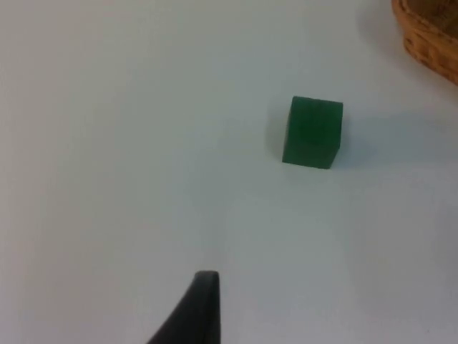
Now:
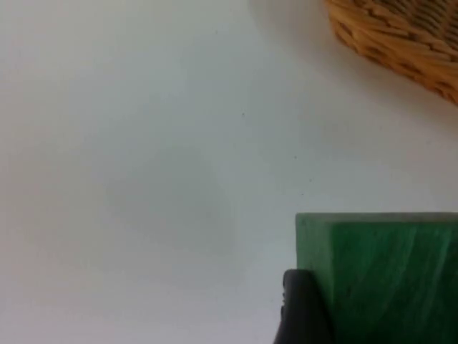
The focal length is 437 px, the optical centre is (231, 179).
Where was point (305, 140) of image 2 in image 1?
[375, 94]
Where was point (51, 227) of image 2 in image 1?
[225, 101]
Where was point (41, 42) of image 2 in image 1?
[243, 22]
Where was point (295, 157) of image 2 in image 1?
[366, 101]
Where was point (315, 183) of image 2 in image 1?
[375, 116]
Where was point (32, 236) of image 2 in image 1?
[215, 103]
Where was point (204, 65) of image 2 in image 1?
[325, 47]
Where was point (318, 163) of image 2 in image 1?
[380, 107]
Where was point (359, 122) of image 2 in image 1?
[410, 93]
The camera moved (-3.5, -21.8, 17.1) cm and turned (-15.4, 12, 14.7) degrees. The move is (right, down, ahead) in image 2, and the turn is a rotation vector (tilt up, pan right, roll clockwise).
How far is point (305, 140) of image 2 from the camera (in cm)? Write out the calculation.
Match in image 1: (375, 94)
Lens distortion: small
Corrected for the turn = (375, 94) rotated by (15.4, -12, -14.7) degrees = (246, -56)
Disparity in y = -56 - 140 = -196 px
Pixels from centre = -56 - 179 = -235 px
Depth = (focal length * move down - pixels from centre * move ahead) / disparity = (437 * (-21.8) - (-235) * 17.1) / (-196) = (-9526.6 - (-4018.5)) / (-196) = -5508.1 / (-196) = 28.1 cm
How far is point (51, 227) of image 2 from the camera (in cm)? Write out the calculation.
Match in image 1: (225, 101)
Lens distortion: small
Corrected for the turn = (225, 101) rotated by (15.4, -12, -14.7) degrees = (89, -16)
Disparity in y = -16 - 227 = -243 px
Pixels from centre = -16 - 179 = -195 px
Depth = (focal length * move down - pixels from centre * move ahead) / disparity = (437 * (-21.8) - (-195) * 17.1) / (-243) = (-9526.6 - (-3334.5)) / (-243) = -6192.1 / (-243) = 25.5 cm
